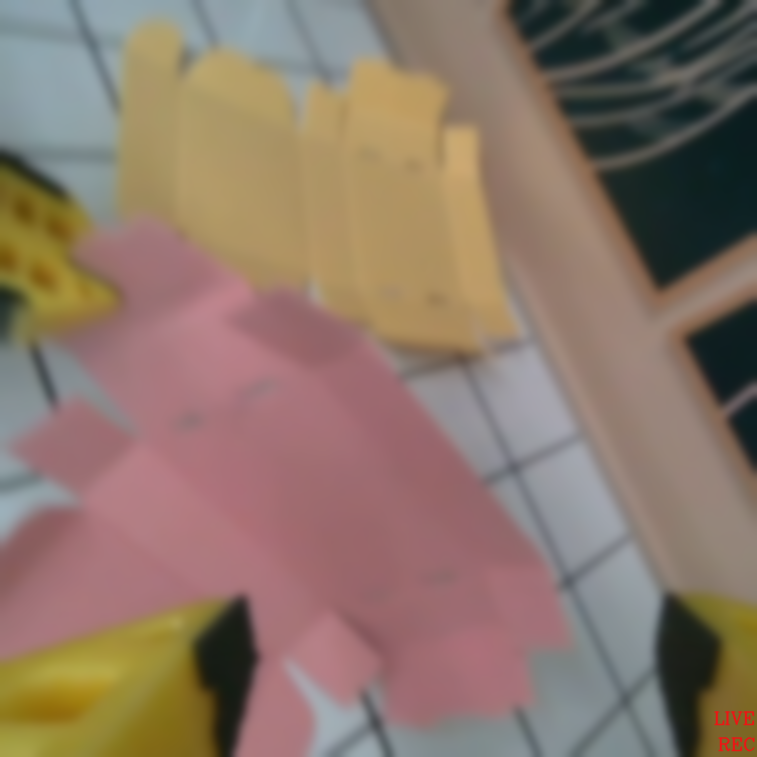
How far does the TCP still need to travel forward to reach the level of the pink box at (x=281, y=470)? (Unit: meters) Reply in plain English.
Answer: Roughly 0.186 m.
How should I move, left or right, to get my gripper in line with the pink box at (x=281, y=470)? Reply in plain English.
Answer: Pretty sure it's left.
